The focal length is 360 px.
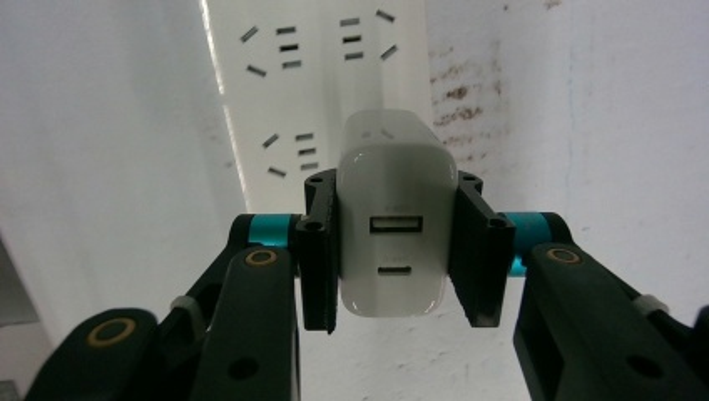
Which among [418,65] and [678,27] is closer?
[418,65]

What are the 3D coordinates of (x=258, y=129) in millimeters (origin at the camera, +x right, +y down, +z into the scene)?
(-40, -29, 151)

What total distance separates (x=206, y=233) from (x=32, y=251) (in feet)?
0.293

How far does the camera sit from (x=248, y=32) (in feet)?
0.457

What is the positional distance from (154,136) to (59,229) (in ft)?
0.238

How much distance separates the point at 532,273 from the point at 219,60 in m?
0.131

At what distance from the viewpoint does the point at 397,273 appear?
101 millimetres

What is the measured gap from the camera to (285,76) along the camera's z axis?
14.6 centimetres

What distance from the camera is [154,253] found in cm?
19.4

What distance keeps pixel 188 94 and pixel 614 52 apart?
21.2cm

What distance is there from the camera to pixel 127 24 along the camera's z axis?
15.9 cm

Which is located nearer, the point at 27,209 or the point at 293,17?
the point at 293,17

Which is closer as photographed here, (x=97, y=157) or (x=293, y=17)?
(x=293, y=17)

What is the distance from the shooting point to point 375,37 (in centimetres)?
14.5

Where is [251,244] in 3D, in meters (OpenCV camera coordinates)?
(-0.025, 0.011, 0.089)

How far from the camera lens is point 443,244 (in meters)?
0.099

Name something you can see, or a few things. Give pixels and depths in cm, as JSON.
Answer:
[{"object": "white USB charger", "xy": [390, 226], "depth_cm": 9.6}]

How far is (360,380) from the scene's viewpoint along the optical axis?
231mm
